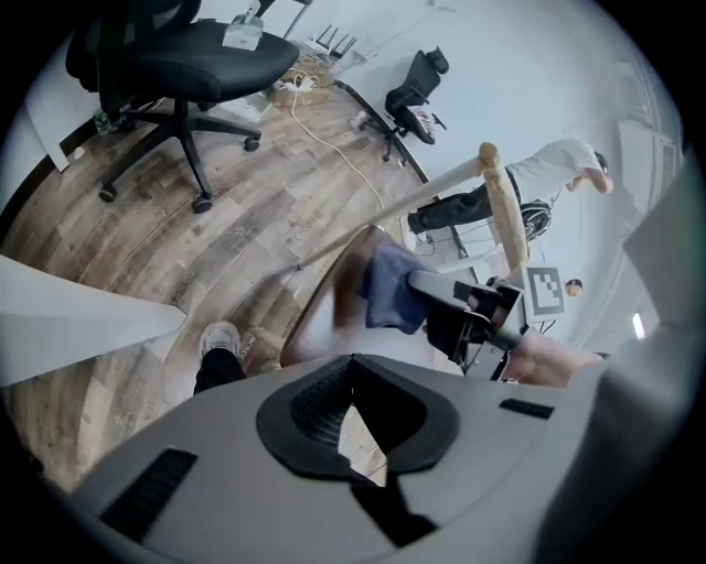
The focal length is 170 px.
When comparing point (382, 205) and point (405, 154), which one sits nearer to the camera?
point (382, 205)

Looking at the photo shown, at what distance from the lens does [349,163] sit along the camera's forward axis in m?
1.031

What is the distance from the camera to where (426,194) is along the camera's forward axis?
263mm

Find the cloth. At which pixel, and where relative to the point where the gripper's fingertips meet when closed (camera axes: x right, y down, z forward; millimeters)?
(387, 289), offset (40, -39, 100)

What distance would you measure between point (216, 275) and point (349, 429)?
35.38 inches

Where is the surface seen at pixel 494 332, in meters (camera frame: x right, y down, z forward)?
(0.151, 0.057, 0.138)

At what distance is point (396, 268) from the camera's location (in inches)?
8.44

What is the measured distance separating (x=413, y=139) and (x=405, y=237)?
1.495 metres

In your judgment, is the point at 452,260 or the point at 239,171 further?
the point at 452,260

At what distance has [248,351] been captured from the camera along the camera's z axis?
48.5 cm

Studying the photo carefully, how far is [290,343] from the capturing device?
0.195 meters

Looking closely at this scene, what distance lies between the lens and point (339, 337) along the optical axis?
23.7 centimetres

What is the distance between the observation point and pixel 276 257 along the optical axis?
2.011ft

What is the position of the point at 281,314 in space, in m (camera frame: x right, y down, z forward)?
(-0.255, 0.136, 0.587)

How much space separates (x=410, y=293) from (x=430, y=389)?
0.153 m

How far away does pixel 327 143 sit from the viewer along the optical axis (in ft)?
3.059

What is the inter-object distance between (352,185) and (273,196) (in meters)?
0.559

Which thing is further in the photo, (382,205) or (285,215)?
(382,205)
